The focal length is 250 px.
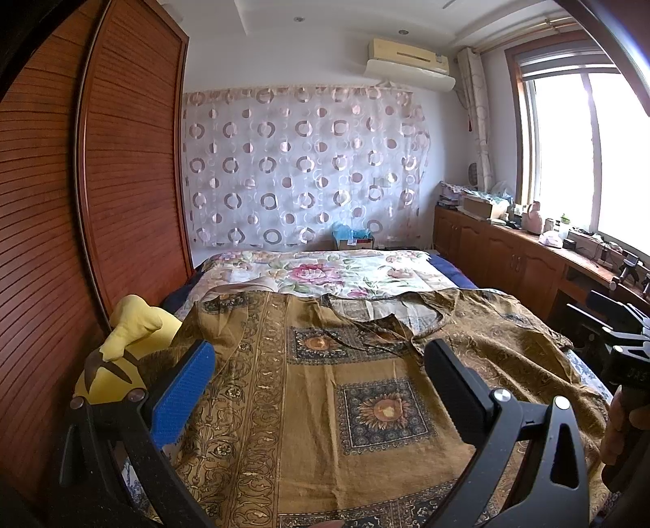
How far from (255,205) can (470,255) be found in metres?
1.73

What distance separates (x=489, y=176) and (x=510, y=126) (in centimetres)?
51.7

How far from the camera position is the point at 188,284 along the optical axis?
3.300 feet

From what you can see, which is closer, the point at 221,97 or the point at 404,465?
the point at 404,465

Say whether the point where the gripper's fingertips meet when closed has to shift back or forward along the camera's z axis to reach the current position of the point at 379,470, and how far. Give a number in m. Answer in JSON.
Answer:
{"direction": "forward", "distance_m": 0.029}

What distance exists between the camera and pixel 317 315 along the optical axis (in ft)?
1.27

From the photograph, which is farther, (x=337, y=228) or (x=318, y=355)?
(x=337, y=228)

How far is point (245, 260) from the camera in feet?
4.29

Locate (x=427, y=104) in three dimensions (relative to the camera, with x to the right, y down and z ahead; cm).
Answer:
(97.8, -153.0, 171.6)

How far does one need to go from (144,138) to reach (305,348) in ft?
3.09

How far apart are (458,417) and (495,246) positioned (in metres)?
1.78

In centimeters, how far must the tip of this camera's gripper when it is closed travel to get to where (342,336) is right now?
22.1

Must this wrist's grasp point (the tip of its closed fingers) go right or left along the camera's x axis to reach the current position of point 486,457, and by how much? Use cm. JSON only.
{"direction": "right", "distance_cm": 4.1}

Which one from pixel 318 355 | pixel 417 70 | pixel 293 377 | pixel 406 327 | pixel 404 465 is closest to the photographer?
pixel 404 465

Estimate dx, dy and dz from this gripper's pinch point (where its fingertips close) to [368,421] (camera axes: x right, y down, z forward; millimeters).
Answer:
(48, 107, 80)

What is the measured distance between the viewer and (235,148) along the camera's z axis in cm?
172.1

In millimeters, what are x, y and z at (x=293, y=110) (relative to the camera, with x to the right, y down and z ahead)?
(-197, -1292, 1665)

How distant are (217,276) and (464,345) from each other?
1.02m

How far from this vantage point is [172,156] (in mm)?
911

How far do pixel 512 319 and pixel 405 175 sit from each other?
1.88 m

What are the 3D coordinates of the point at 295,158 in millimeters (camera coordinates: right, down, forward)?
(-178, -913, 1816)

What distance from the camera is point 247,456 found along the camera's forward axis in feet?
0.55

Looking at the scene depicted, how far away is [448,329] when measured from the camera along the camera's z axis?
34.2 cm

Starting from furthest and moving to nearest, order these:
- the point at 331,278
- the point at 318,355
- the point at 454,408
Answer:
the point at 331,278
the point at 318,355
the point at 454,408

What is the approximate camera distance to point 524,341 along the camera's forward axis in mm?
296

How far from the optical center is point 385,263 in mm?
1305

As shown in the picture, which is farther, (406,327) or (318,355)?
(406,327)
